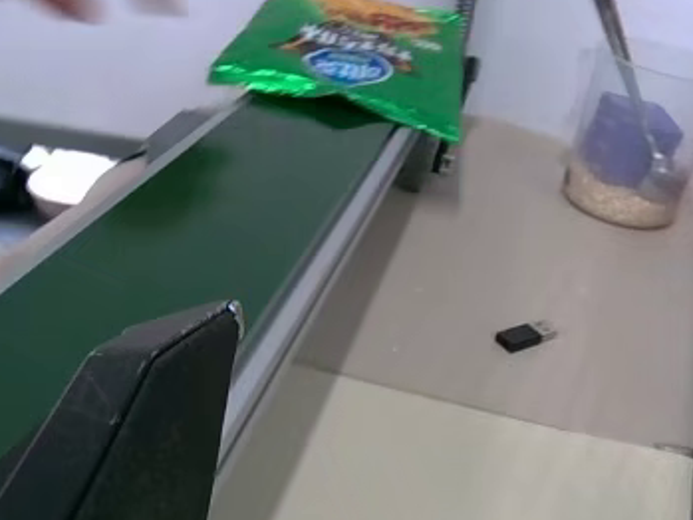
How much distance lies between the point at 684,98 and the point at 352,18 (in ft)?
0.744

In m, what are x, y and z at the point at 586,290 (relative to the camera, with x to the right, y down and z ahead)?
(0.143, 0.018, 0.454)

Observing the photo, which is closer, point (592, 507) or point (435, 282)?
point (592, 507)

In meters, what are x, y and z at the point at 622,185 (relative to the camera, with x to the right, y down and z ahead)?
(0.187, -0.051, 0.515)

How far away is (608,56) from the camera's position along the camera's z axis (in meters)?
0.501

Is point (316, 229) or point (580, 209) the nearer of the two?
point (316, 229)

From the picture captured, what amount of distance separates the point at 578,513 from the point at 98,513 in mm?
278

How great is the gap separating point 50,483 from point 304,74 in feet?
1.299

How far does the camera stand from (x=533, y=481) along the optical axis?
31.9 centimetres

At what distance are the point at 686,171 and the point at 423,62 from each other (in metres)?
0.192

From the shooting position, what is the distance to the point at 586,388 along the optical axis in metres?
0.375

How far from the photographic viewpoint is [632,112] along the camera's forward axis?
49.7 centimetres

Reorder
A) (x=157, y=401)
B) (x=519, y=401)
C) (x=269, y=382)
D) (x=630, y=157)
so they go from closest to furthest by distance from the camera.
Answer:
(x=157, y=401)
(x=269, y=382)
(x=519, y=401)
(x=630, y=157)

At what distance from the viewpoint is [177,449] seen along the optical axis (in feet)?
0.273

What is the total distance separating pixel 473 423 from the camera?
34.6cm

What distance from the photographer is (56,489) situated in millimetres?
65

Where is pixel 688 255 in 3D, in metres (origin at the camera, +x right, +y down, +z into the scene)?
(0.232, -0.004, 0.509)

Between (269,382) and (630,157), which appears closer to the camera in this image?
(269,382)

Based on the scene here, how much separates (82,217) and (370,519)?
6.07 inches

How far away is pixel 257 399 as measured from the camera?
0.245 m

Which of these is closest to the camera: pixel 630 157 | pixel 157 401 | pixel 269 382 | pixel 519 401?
pixel 157 401

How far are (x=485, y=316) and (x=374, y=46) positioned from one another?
195 mm

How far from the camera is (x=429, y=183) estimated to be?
54.4cm
